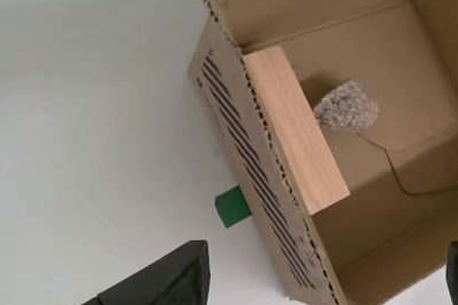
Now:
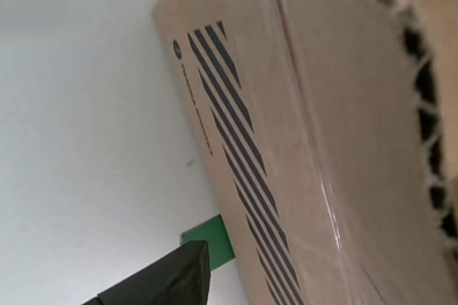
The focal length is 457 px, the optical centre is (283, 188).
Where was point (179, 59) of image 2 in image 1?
[201, 87]
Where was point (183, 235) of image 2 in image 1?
[216, 199]
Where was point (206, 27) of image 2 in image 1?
[207, 59]
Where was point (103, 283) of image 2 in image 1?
[168, 225]
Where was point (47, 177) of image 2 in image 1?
[135, 160]
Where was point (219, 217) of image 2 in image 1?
[237, 187]
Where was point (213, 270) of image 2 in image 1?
[237, 222]
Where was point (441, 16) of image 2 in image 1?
[373, 55]
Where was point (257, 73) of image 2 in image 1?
[224, 64]
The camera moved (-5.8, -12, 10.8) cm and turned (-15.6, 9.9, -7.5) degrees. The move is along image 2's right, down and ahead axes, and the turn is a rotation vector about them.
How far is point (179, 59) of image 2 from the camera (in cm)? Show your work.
In image 1: (201, 87)
Lens distortion: small
Without the rotation = (201, 87) rotated by (15.6, -9.9, 7.5) degrees = (127, -82)
Shift in y = -82 - 59 = -141 px
Pixels from centre = -82 - 188 = -270 px
Depth = (focal length × move down - pixels from centre × move ahead) / shift = (457 × (-12) - (-270) × 10.8) / (-141) = (-5484 - (-2916)) / (-141) = -2568 / (-141) = 18.2 cm
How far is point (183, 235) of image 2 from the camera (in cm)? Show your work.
In image 1: (216, 199)
Lens distortion: small
Without the rotation = (216, 199) rotated by (15.6, -9.9, 7.5) degrees = (136, 55)
Shift in y = 55 - 235 = -180 px
Pixels from centre = 55 - 188 = -133 px
Depth = (focal length × move down - pixels from centre × move ahead) / shift = (457 × (-12) - (-133) × 10.8) / (-180) = (-5484 - (-1436.4)) / (-180) = -4047.6 / (-180) = 22.5 cm
